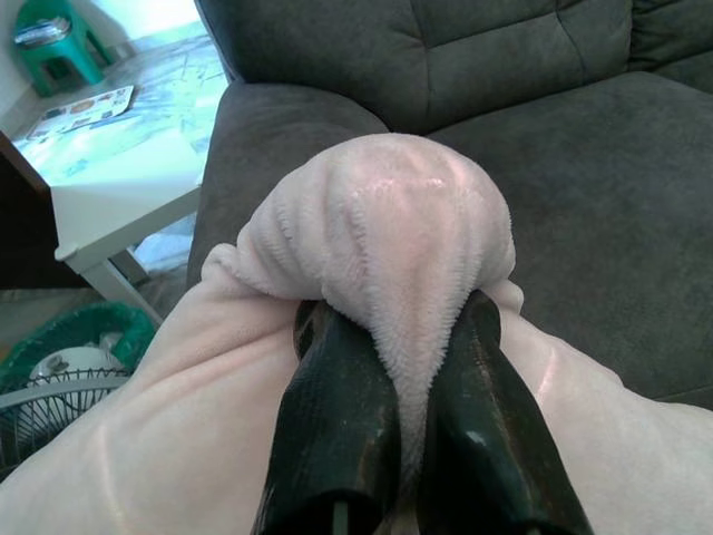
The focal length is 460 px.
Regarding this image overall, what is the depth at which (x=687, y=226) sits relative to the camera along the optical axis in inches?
18.83

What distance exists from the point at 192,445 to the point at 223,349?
0.024 meters

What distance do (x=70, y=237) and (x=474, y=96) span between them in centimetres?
79.8

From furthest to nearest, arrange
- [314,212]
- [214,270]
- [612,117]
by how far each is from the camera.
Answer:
[612,117], [214,270], [314,212]

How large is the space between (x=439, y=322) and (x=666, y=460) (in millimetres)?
99

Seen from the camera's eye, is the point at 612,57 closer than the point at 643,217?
No

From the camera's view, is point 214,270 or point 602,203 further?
point 602,203

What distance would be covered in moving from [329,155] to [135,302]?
3.359 feet

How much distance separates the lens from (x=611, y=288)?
45.5 centimetres

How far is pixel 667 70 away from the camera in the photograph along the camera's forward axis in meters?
0.781

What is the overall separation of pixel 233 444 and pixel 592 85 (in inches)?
33.08

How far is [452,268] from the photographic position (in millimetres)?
67

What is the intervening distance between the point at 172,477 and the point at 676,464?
0.129 metres

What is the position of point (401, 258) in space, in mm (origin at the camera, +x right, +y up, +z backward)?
(6, 1, -64)

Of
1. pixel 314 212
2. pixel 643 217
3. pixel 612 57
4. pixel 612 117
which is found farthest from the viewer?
pixel 612 57

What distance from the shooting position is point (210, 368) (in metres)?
0.115

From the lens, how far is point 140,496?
0.105 m

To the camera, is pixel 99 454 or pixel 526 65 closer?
pixel 99 454

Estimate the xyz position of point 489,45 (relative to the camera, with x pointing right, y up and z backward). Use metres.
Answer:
(0.199, 0.336, -0.692)

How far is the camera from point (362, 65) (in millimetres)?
663

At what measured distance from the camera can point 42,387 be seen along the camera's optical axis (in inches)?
15.64

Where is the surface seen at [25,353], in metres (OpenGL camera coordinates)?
(-0.612, -0.167, -0.816)

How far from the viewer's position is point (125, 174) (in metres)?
0.996
